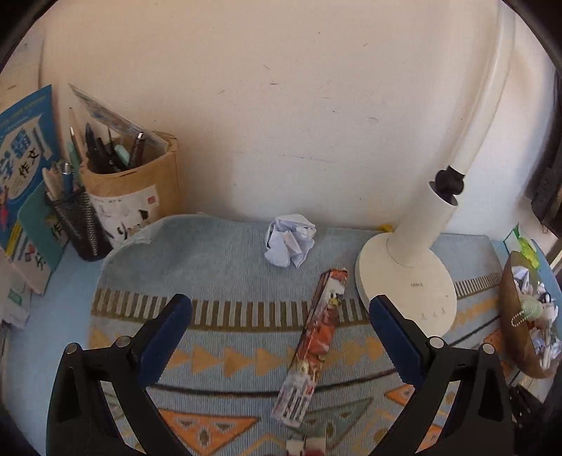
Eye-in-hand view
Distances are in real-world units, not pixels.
Q: dist point (210,82) to point (200,388)? Tell me briefly.
A: Point (210,82) and point (200,388) are 25.9 cm apart.
Q: depth check: point (439,132) vs point (246,71), which is farther
Use a full sentence.
A: As for point (439,132) and point (246,71), the farther away is point (439,132).
Q: In the actual world, point (439,132) is how far from point (391,333)? Use a full sentence.
A: The segment joining point (439,132) and point (391,333) has a length of 24.4 cm.
Q: Point (287,222) — depth? Use a full sentence.
A: The estimated depth of point (287,222) from the camera is 21.8 cm.
Q: Tell me how far it is between point (320,132) and point (246,71). Tell me briefly.
A: From point (320,132) to point (246,71) it is 9.3 cm.
Q: I want to know how far point (200,388) is from the camera. Tell me briefly.
A: Looking through the camera, point (200,388) is about 13.2 cm away.
